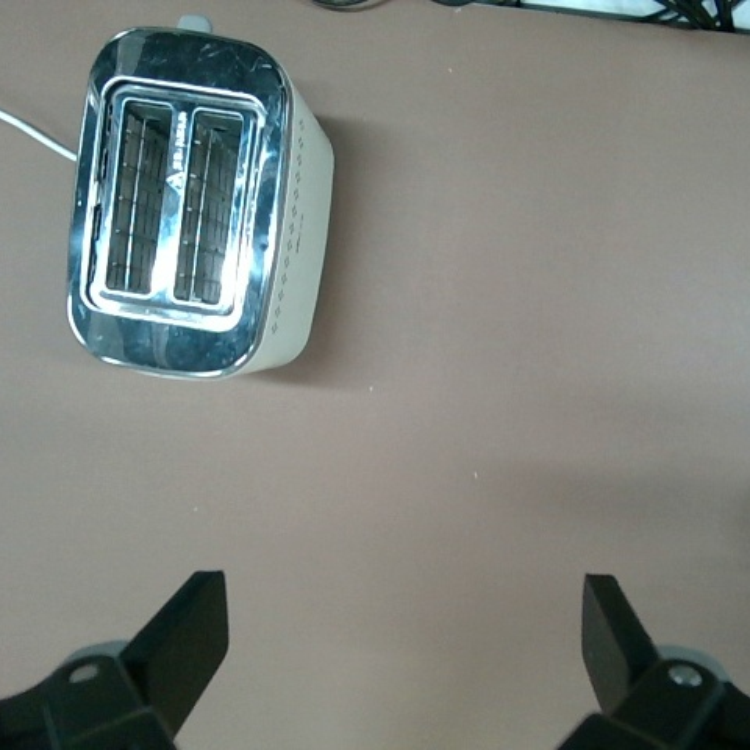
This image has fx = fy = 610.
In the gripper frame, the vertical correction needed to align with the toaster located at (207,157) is 211 mm up.
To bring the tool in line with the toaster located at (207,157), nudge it left.
